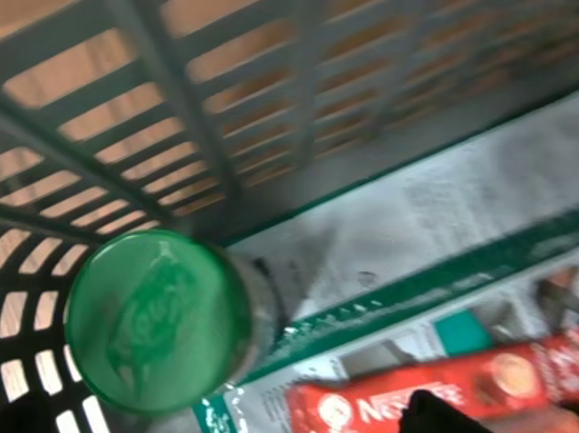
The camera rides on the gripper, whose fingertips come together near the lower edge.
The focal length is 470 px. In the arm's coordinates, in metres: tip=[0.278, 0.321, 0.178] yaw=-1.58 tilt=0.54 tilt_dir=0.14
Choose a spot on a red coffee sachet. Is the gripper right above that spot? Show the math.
Red coffee sachet: at (571, 366)
Going straight down, the gripper lands at: (240, 361)
Offset right in the picture ~ 0.149 m
Offset up in the picture ~ -0.010 m
Picture right, in the arm's axes = (cos(yaw), sin(yaw)) = (cos(-1.58), sin(-1.58)) = (-0.009, -1.000)
Picture up, in the arm's axes = (-sin(yaw), cos(yaw)) = (1.000, -0.009)
Move = offset right * picture right + offset up * picture up = 0.149 * (-0.009, -1.000) + (-0.010) * (1.000, -0.009) = (-0.011, -0.149) m
Target = tip + move = (0.278, 0.321) + (-0.011, -0.149) = (0.267, 0.172) m
Distance to move = sqrt((-0.011)**2 + (-0.149)**2) = 0.149 m
Lined up (within 0.02 m)? 0.149 >= 0.02, so no
